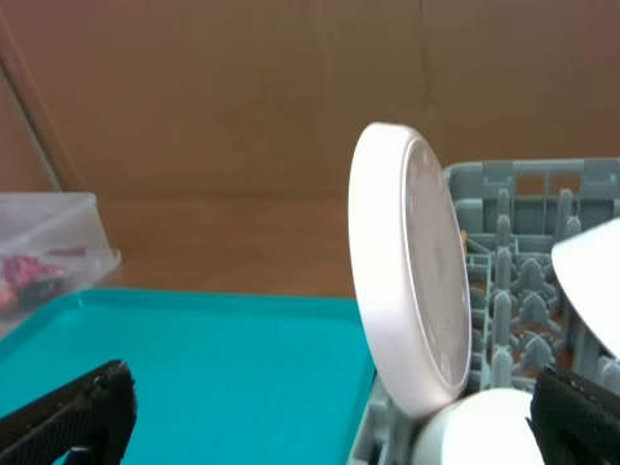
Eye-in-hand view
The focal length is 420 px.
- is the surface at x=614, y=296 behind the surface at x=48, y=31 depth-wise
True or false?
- false
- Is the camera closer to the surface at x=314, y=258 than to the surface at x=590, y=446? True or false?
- false
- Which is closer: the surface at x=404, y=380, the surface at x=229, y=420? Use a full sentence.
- In this photo, of the surface at x=404, y=380 and the surface at x=229, y=420, the one closer to the camera is the surface at x=404, y=380.
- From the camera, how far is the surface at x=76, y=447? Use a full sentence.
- The photo places the surface at x=76, y=447 at a depth of 0.079 meters.
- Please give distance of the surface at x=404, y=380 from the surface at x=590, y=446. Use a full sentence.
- Measured point to point, the surface at x=404, y=380 and the surface at x=590, y=446 are 0.132 meters apart.
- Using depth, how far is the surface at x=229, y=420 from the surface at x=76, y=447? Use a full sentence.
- The 3D distance between the surface at x=229, y=420 and the surface at x=76, y=447 comes to 0.277 meters.
